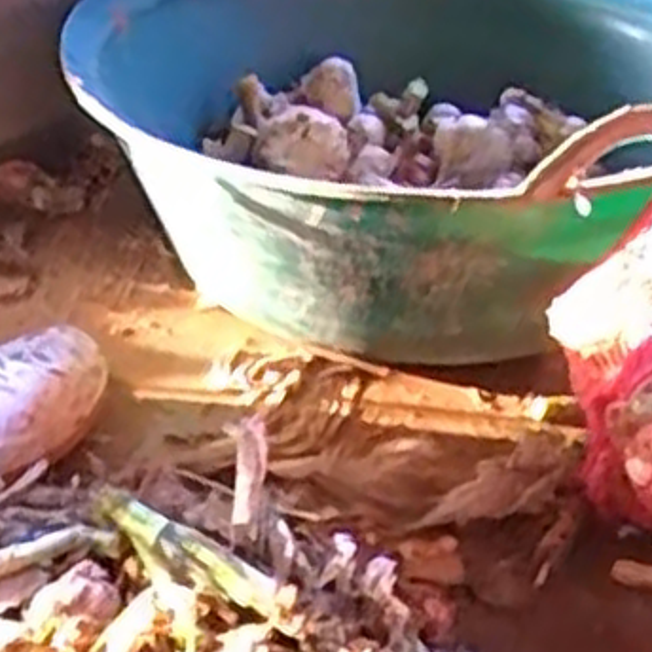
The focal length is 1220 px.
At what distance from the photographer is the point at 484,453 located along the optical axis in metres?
0.755

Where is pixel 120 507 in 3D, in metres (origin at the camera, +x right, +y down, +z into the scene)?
(-0.102, 0.089, 0.610)

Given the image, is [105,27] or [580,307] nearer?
[580,307]

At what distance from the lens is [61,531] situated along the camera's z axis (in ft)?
2.088

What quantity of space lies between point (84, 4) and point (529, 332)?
0.424 meters

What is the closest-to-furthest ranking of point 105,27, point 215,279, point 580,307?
point 580,307 → point 215,279 → point 105,27

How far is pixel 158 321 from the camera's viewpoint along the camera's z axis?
0.880 meters

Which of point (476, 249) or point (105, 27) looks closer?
point (476, 249)

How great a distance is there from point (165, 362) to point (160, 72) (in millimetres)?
289

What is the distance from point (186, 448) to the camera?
0.766 m

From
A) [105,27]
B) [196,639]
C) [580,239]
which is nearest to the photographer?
[196,639]

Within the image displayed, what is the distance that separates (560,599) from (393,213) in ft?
0.771

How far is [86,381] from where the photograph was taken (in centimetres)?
74.9

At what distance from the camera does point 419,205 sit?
70.0 cm

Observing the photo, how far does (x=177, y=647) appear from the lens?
1.846 ft

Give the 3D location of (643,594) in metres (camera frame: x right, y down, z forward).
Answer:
(0.177, 0.149, 0.682)

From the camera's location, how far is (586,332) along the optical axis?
67.6 centimetres

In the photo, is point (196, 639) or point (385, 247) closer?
point (196, 639)

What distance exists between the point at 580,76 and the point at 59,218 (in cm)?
48.7

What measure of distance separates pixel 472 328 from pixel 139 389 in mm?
226

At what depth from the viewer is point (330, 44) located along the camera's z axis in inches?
43.85

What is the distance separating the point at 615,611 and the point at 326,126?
0.424 m

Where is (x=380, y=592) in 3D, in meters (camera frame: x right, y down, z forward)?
(0.026, 0.129, 0.597)
